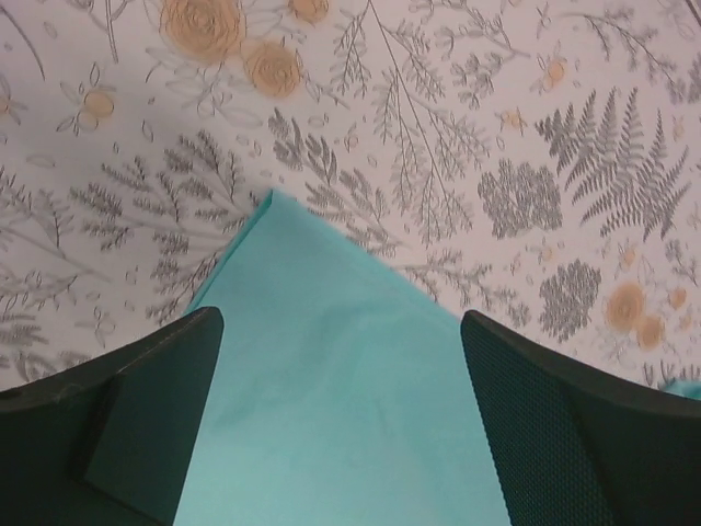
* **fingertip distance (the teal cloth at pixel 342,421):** 15.7 cm
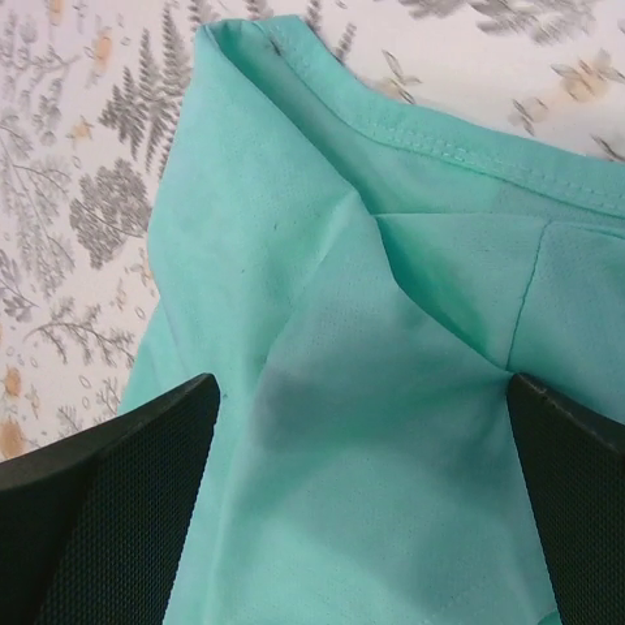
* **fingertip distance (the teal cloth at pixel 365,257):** 3.9 cm
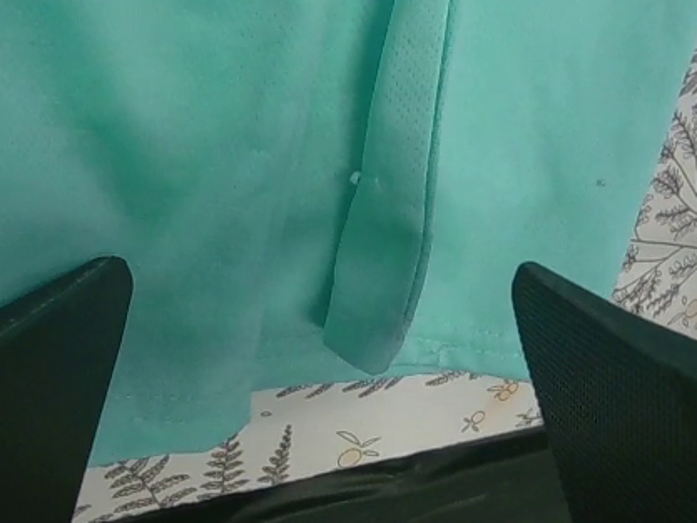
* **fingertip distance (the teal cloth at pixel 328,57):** 5.3 cm
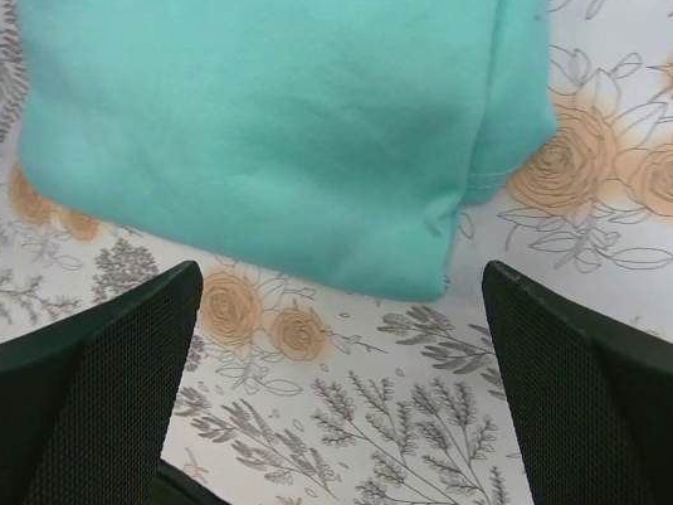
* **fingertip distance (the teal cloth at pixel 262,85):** 8.4 cm
